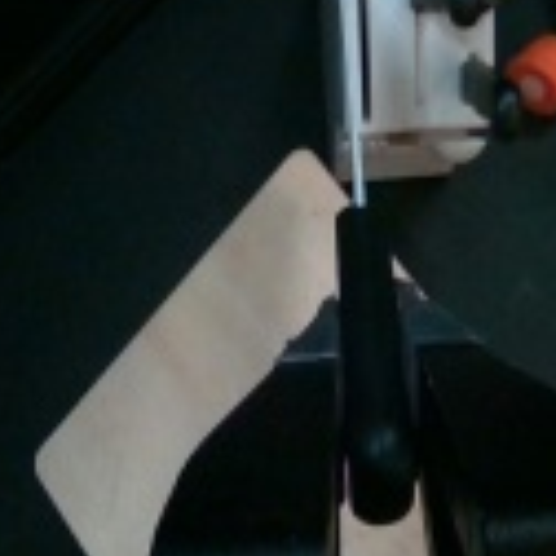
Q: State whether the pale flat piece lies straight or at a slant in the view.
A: At a slant
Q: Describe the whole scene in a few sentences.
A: A flat, pale piece with rounded corners, possibly wood, lies at an angle against a dark background. A long black handle with a thin, light-coloured strip extending from its end is in front of it. A silvery metallic object and something orange are at the upper right.
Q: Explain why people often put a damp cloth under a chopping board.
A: It stops the board from sliding around while they cut.
Q: How far is point x=289, y=196 from me, looking through this camera? Reply in plain English.
A: Point x=289, y=196 is at a depth of 29.4 centimeters.
Q: What's the depth to the point at x=143, y=143? Reply in plain English.
A: From the viewpoint of this photo, the point at x=143, y=143 is 42.3 centimeters away.
Q: Pick the nearer of point x=59, y=381 and point x=156, y=372. Reply in plain English.
A: Of point x=156, y=372 and point x=59, y=381, the one nearer the lens is point x=156, y=372.
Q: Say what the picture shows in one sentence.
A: The picture shows a black-handled tool, a pale flat piece and a silvery metallic object with an orange item beside it, all against a dark background.
